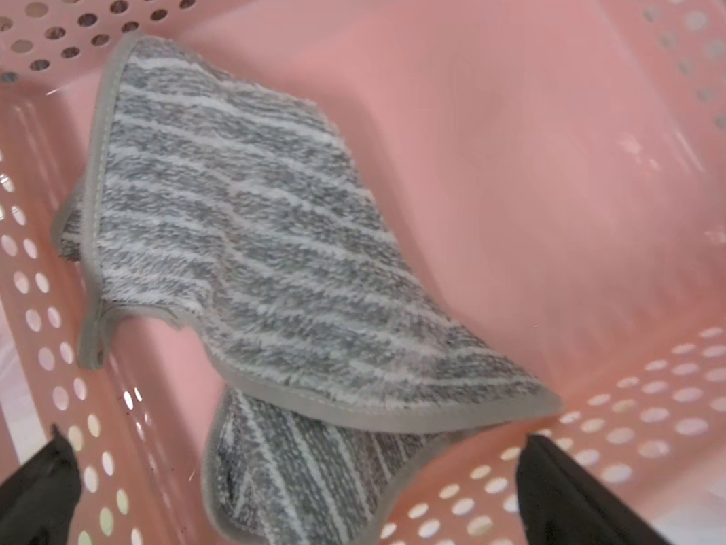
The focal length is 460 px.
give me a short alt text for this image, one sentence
A gray and white striped cloth lies in a pink plastic basket with perforated sides.

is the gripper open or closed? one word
Open

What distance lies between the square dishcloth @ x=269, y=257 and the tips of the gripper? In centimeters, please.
approx. 8.1 cm

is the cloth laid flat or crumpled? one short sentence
It's loosely folded and rumpled, not laid flat.

